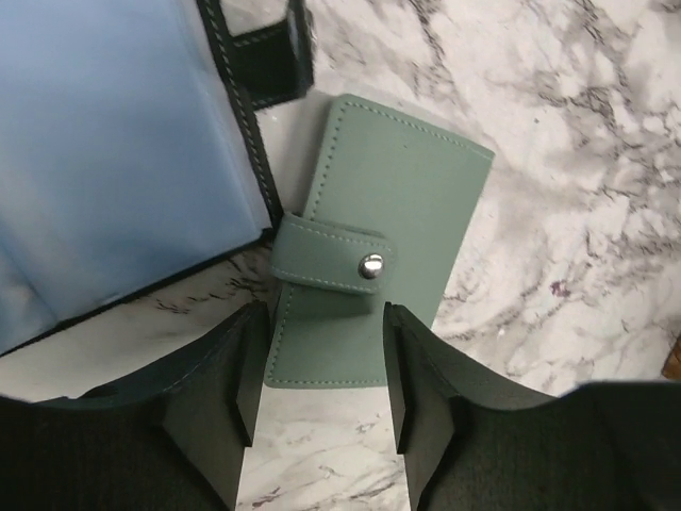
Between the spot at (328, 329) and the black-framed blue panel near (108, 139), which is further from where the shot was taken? The spot at (328, 329), it's more distant.
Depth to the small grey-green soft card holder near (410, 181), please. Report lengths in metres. Approximately 0.149 metres.
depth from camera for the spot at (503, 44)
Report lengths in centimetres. The depth is 16.8 centimetres.
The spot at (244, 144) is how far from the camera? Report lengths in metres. About 0.123 metres from the camera.
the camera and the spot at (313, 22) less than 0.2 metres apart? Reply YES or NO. YES
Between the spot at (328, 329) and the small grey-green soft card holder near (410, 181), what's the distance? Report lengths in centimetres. Roughly 6.1 centimetres in a straight line.
